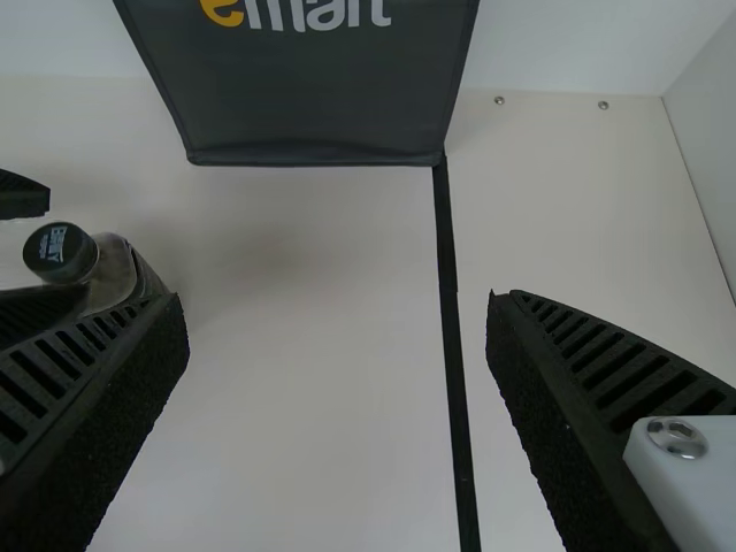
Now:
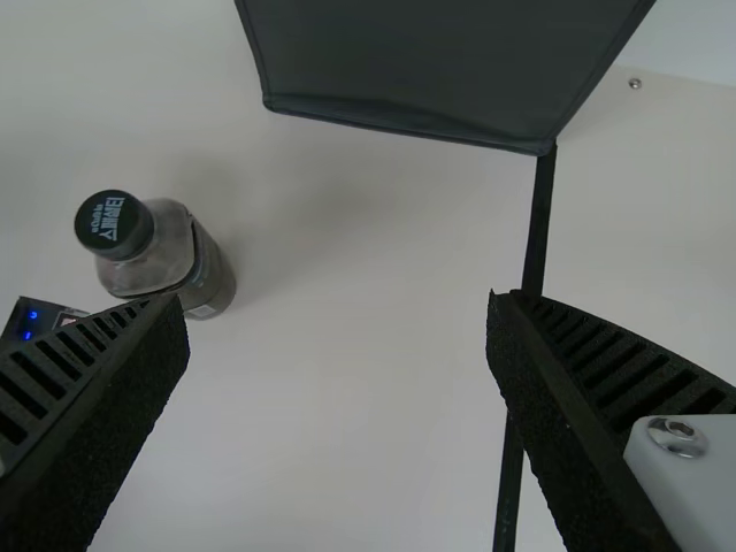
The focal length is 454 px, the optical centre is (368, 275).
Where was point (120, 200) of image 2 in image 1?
[63, 229]
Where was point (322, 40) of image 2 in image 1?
[228, 93]
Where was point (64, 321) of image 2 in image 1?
hidden
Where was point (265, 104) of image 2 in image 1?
[189, 159]
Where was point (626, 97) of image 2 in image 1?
[493, 112]
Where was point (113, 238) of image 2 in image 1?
[60, 260]
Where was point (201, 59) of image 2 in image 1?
[127, 132]
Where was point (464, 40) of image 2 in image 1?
[342, 75]
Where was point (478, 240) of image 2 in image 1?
[394, 242]
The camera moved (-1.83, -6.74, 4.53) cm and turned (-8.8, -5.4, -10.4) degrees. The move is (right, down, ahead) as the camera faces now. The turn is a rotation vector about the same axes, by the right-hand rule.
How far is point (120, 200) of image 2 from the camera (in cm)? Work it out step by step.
Same point in image 1: (63, 229)
Lens distortion: small
Without the rotation = (63, 229) rotated by (8.8, 5.4, 10.4) degrees = (131, 112)
Shift in y = 112 - 200 = -88 px
Pixels from centre = 112 - 275 = -163 px
Depth = (focal length * move down - pixels from centre * move ahead) / shift = (454 * (-6.74) - (-163) * 4.53) / (-88) = (-3059.96 - (-738.39)) / (-88) = -2321.57 / (-88) = 26.4 cm
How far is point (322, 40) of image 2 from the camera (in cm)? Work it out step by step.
Same point in image 1: (228, 93)
Lens distortion: small
Without the rotation = (228, 93) rotated by (8.8, 5.4, 10.4) degrees = (308, -9)
Shift in y = -9 - 40 = -49 px
Pixels from centre = -9 - 275 = -284 px
Depth = (focal length * move down - pixels from centre * move ahead) / shift = (454 * (-6.74) - (-284) * 4.53) / (-49) = (-3059.96 - (-1286.52)) / (-49) = -1773.44 / (-49) = 36.2 cm
